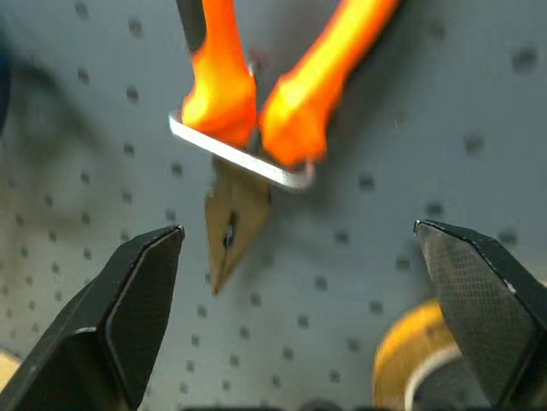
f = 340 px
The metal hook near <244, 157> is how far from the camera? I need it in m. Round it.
0.12 metres
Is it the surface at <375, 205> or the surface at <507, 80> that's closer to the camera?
The surface at <507, 80>
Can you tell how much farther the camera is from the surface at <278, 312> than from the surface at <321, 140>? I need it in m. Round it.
0.05 metres
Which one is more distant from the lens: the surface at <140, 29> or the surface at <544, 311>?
The surface at <140, 29>
